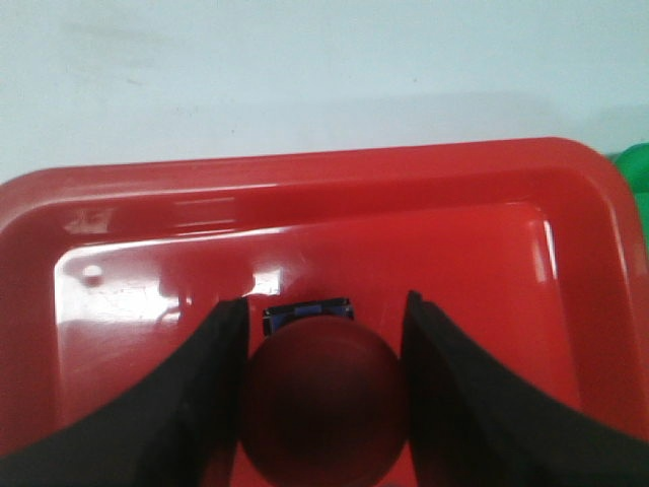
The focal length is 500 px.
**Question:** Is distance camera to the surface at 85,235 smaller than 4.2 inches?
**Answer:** nope

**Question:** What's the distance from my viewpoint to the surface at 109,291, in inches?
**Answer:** 8 inches

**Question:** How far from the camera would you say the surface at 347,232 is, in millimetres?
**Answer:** 222 millimetres

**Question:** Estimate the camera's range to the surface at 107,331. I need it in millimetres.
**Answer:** 197 millimetres

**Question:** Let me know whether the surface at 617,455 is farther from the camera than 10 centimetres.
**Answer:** nope

